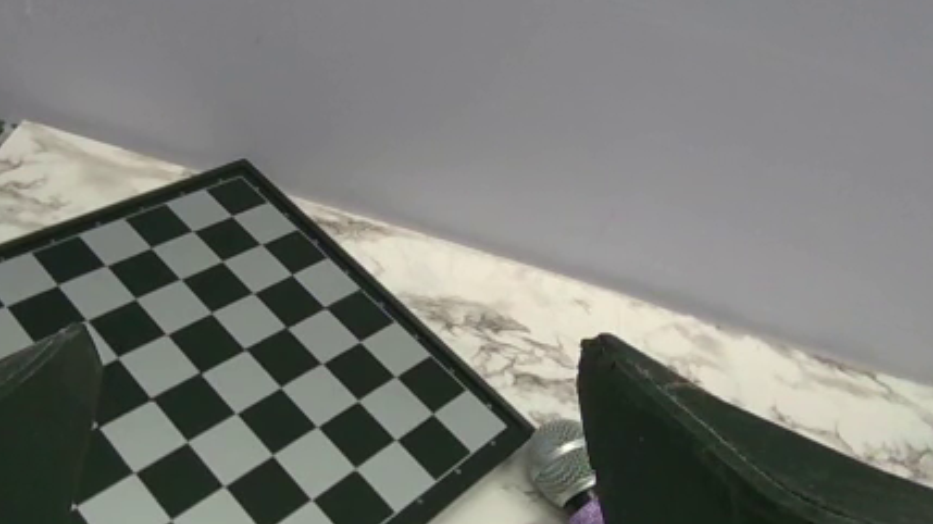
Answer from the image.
What left-right shift would put the TCP in line with the chessboard located at 290,422?
=> 4.3 cm left
How far ahead along the tool axis is the chessboard located at 290,422 from the TCP?
=> 17.2 cm
